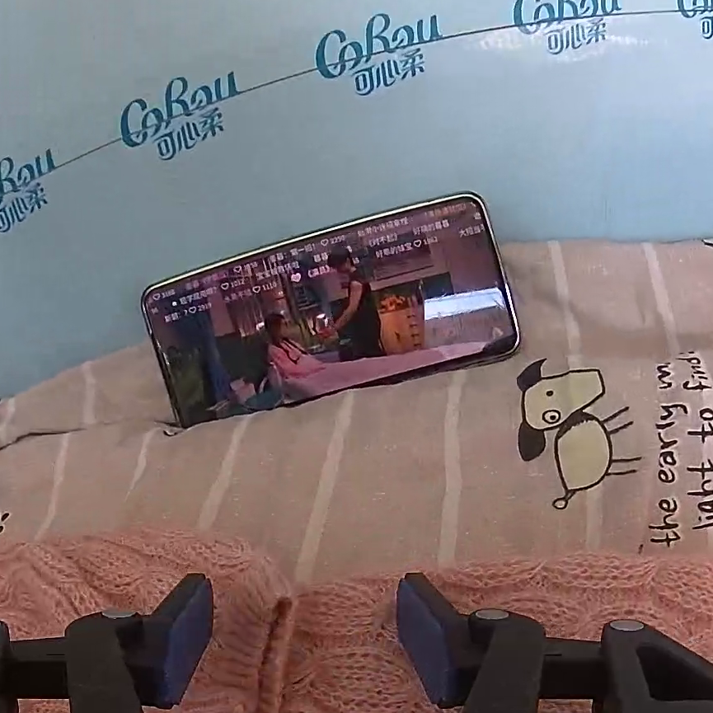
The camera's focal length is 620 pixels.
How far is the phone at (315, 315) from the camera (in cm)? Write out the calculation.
Actual size ≈ 16.5 cm
Edges: (156, 355), (503, 270)
Size in pixels = √((503 - 156)² + (355 - 270)²) = 357 px
Depth = focal length · actual size / size in pixels = 620 · 16.5 / 357 = 28.7 cm
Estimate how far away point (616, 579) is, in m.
0.141
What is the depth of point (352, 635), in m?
0.161
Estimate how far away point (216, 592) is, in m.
0.167
